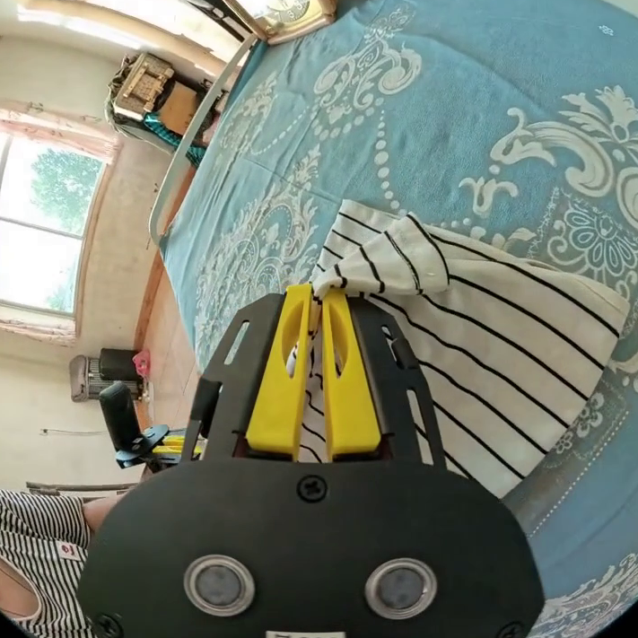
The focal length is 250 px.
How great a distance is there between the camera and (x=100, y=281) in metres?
2.751

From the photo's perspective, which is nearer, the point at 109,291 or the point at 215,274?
the point at 215,274

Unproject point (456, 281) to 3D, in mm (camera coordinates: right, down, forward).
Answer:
(126, -32, 209)

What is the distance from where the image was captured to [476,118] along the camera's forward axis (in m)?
0.202

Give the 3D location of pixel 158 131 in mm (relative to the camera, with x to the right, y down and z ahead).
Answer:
(-1522, -1725, 1639)

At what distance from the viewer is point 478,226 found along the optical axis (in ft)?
0.697

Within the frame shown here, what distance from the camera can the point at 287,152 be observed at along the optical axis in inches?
17.21

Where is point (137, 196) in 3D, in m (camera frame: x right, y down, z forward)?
(-2.305, -1.490, 2.429)

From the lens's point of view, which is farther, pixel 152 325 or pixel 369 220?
pixel 152 325

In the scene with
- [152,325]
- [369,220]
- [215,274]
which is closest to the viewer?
[369,220]

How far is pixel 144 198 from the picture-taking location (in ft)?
8.173

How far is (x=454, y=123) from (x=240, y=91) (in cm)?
90.0

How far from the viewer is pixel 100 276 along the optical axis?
106.88 inches

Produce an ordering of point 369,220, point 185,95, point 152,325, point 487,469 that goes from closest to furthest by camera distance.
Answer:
point 487,469 < point 369,220 < point 185,95 < point 152,325

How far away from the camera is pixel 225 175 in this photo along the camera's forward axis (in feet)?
2.031

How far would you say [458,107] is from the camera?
21.4 centimetres

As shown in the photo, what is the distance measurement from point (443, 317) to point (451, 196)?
0.136 metres

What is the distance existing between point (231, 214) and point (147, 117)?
220.3 centimetres

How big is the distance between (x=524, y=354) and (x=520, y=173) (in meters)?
0.179

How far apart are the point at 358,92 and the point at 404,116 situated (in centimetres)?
13.3

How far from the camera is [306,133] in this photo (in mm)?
404

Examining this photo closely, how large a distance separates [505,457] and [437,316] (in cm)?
14.3
